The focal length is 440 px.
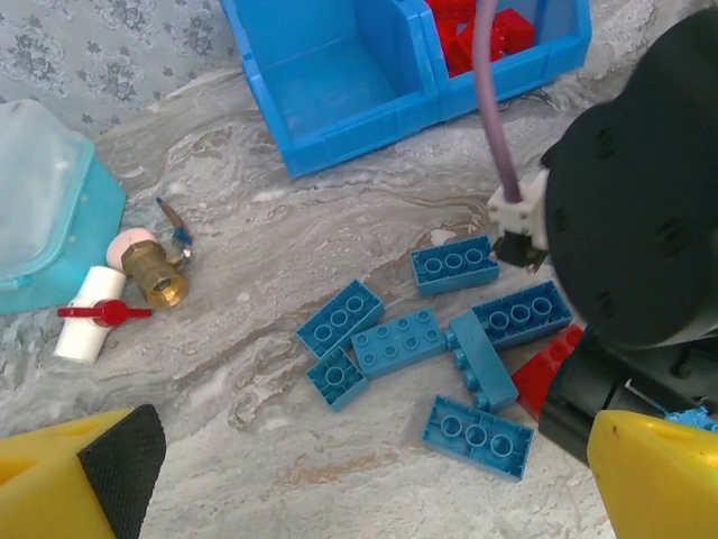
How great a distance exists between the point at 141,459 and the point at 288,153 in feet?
1.126

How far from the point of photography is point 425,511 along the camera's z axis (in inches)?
10.91

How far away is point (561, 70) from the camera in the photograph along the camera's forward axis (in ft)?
1.368

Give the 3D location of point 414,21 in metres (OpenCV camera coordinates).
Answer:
(0.041, -0.205, 0.362)

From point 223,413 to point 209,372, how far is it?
0.125 ft

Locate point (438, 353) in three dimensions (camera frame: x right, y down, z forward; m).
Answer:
(0.054, 0.061, 0.322)

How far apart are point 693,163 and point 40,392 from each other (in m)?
0.461

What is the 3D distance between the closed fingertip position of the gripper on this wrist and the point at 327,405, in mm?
240

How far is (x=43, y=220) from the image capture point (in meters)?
0.356

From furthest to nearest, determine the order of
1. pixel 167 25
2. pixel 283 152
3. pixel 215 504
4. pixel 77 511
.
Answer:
pixel 167 25, pixel 283 152, pixel 215 504, pixel 77 511

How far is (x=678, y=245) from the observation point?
0.294 ft

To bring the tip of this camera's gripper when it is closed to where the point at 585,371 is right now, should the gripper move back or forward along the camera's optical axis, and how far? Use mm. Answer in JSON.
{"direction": "forward", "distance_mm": 93}

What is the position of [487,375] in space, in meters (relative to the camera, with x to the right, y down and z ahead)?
(0.080, 0.068, 0.285)

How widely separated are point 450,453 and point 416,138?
0.299 metres

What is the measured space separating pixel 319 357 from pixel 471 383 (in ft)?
0.354

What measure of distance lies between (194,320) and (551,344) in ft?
0.939

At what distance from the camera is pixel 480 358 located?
0.290 m

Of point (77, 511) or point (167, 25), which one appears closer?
point (77, 511)

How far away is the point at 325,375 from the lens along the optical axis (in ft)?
1.005

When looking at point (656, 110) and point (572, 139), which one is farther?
point (572, 139)

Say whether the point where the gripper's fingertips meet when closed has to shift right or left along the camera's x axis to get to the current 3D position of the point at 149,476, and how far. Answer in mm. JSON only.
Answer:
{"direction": "left", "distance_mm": 46}

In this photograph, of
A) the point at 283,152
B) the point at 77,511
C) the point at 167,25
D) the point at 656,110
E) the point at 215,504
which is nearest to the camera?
the point at 77,511

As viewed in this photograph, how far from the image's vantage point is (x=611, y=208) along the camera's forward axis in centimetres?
10.5

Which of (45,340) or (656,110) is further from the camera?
(45,340)

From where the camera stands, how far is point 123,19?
0.500 metres

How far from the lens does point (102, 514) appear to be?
0.247 ft

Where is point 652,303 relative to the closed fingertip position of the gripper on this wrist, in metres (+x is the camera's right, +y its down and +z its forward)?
(0.063, -0.028, 0.004)
